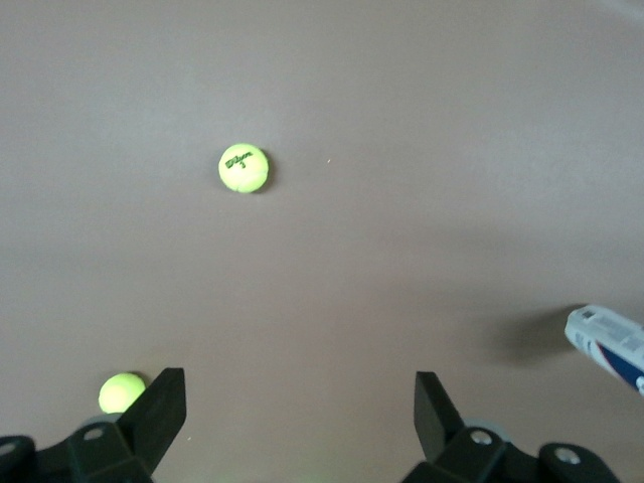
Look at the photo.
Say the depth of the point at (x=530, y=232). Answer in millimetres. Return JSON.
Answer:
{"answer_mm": 592}
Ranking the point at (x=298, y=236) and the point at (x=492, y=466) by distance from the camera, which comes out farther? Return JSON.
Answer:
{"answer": "point at (x=298, y=236)"}
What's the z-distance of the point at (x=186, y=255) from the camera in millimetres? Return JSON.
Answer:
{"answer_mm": 618}
